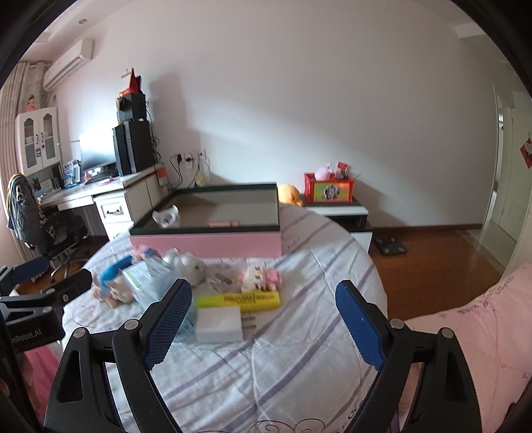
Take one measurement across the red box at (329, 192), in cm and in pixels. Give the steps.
Physical size ≈ 16.2 cm
Edges: (329, 178), (329, 202)
Size in the image = 202 - 178 = 24 px
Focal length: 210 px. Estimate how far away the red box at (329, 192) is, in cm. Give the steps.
Depth = focal length * physical size / size in the image = 210 * 16.2 / 24 = 141.8 cm
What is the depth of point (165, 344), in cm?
7.3
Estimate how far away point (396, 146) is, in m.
1.33
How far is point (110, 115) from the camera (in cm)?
122.7
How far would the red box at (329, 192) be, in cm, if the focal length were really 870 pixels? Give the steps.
Depth = focal length * physical size / size in the image = 870 * 16.2 / 24 = 587.2 cm
